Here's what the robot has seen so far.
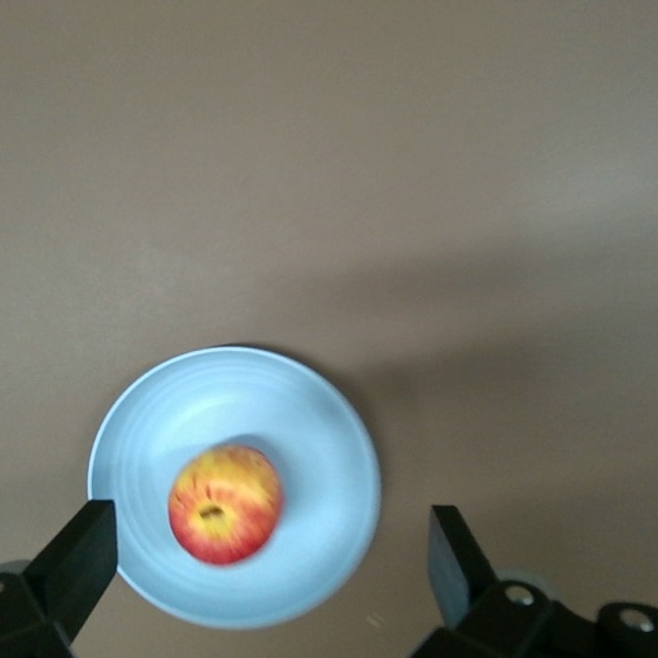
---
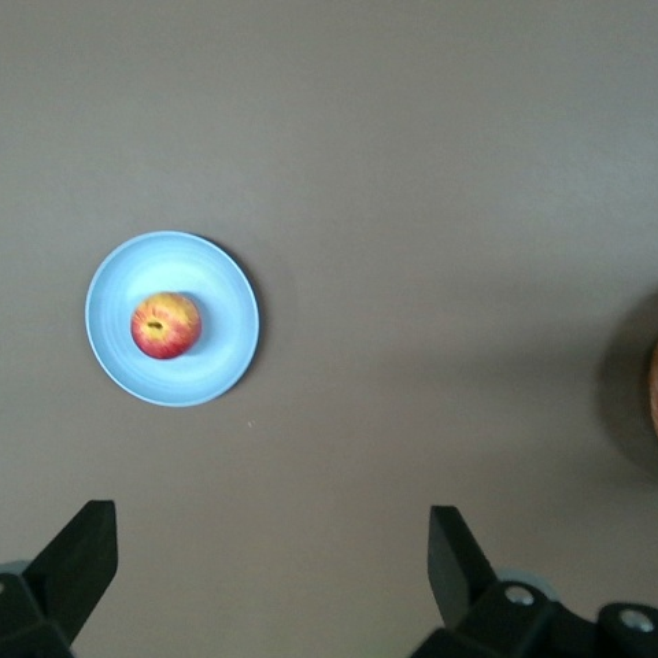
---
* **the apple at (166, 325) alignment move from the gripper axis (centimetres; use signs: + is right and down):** (-13.9, -3.7)
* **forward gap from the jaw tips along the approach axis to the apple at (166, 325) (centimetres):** 40.0
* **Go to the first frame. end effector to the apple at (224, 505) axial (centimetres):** 15.5
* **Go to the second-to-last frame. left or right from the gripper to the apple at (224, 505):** left
